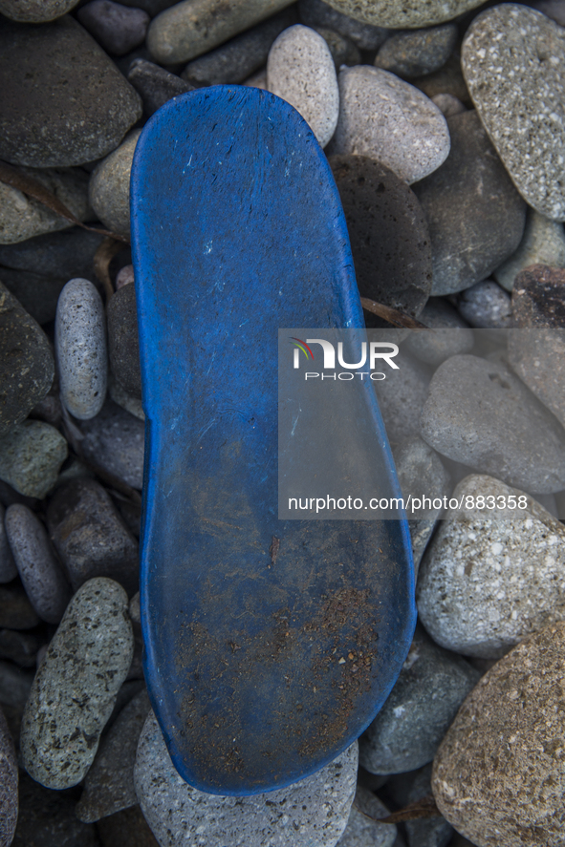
- Give the depth of the speckled granite pebble at (77, 686) relative to the camera.
[A] 0.12 m
[B] 0.06 m
[C] 0.24 m
[D] 0.03 m
- C
- Give the depth of the blue rubber sandal at (212, 454) relative to the camera.
[A] 0.16 m
[B] 0.25 m
- B
- Give the depth of the dark gray stone at (469, 208) relative to the camera.
[A] 0.27 m
[B] 2.81 m
[C] 0.59 m
[D] 1.28 m
- A
- Which is physically bigger? the blue rubber sandal at (212, 454) or the speckled granite pebble at (77, 686)
[A] the speckled granite pebble
[B] the blue rubber sandal
- B
